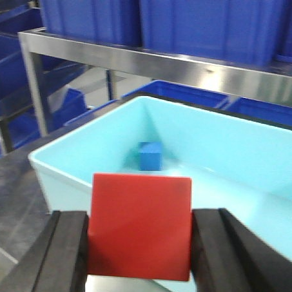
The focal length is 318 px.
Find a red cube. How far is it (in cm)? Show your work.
Position in the image: (141, 225)
Endpoints: (137, 278), (143, 175)
Size in the image = √((143 - 137)² + (278 - 175)²) = 103 px
Actual size ≈ 3.5 cm
Depth = focal length · actual size / size in the image = 318 · 3.5 / 103 = 10.8 cm
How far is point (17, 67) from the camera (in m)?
1.374
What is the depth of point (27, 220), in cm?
42.2
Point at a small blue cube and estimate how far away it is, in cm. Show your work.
Position in the image: (150, 155)
Endpoints: (138, 156), (162, 156)
Size in the image = 162 - 138 = 24 px
Actual size ≈ 3.7 cm
Depth = focal length · actual size / size in the image = 318 · 3.7 / 24 = 49.0 cm
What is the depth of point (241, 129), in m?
0.445
